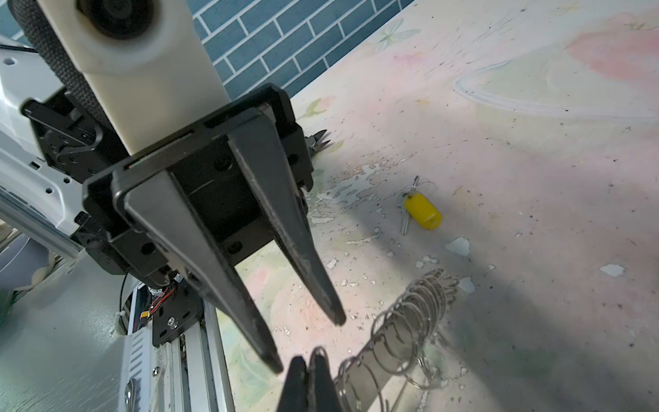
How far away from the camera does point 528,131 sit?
1.131 feet

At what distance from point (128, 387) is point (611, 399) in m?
0.442

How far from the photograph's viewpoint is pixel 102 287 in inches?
20.55

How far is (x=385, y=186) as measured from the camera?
0.384 meters

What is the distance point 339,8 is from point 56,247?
0.766 m

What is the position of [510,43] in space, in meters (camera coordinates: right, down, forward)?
(0.247, -0.211, 0.450)

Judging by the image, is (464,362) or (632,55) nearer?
(464,362)

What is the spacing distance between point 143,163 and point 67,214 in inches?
10.51

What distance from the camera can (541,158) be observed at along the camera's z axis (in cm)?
32.0

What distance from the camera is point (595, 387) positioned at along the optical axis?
0.209 meters

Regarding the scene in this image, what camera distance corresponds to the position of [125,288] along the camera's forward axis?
489mm

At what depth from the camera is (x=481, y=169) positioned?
0.342 meters

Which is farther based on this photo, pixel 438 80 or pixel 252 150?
pixel 438 80

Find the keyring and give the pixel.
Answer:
[407, 324]

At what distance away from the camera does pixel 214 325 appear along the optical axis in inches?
14.58

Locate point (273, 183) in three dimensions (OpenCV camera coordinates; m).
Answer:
(-0.021, -0.008, 0.118)

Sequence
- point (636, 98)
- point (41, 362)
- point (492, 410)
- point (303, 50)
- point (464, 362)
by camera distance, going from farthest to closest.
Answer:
point (303, 50)
point (41, 362)
point (636, 98)
point (464, 362)
point (492, 410)

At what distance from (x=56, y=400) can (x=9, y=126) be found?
38.2 cm
